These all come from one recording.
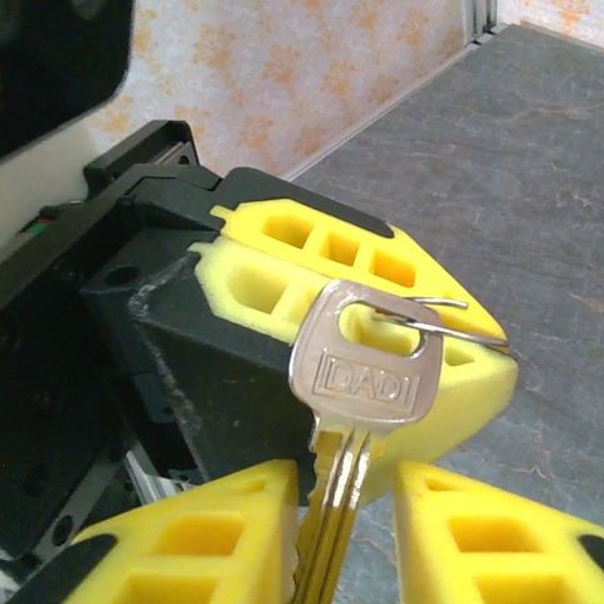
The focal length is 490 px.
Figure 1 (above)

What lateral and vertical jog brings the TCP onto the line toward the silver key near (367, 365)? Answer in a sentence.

The alignment correction needed for the silver key near (367, 365) in the gripper's own frame is 0.3 cm to the right and 2.8 cm up.

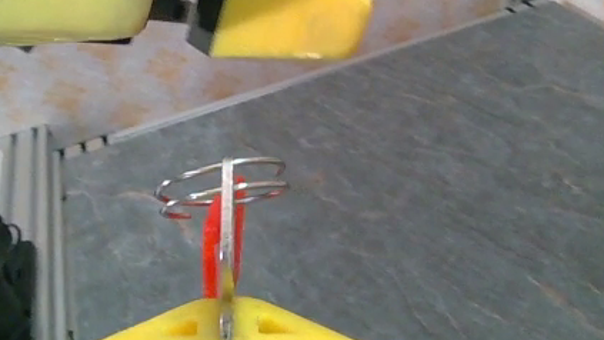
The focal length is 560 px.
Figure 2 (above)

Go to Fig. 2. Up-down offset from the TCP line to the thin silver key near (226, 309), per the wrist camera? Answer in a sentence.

For the arm to point straight at the thin silver key near (226, 309), its up/down shift in the gripper's own frame is 1.0 cm up.

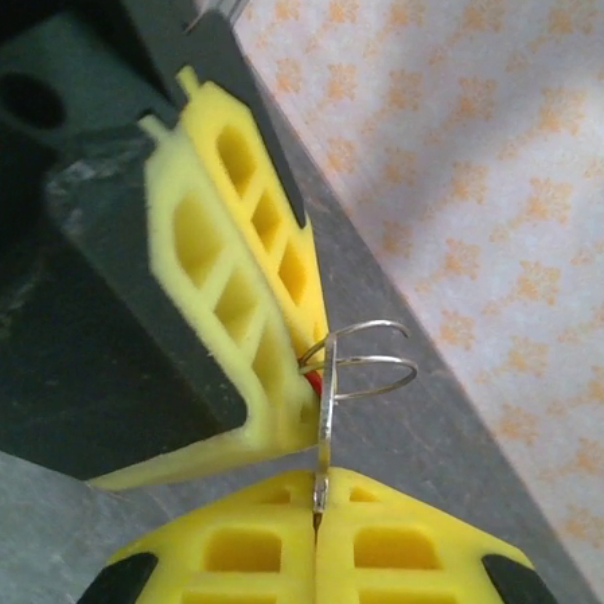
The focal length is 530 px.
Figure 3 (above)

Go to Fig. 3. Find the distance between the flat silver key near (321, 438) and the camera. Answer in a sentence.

The flat silver key near (321, 438) is at a depth of 9.0 cm.

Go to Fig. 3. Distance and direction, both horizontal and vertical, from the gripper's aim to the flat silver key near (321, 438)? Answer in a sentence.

Depth aside, aligning with the flat silver key near (321, 438) needs a move of 0.1 cm to the right and 1.2 cm up.

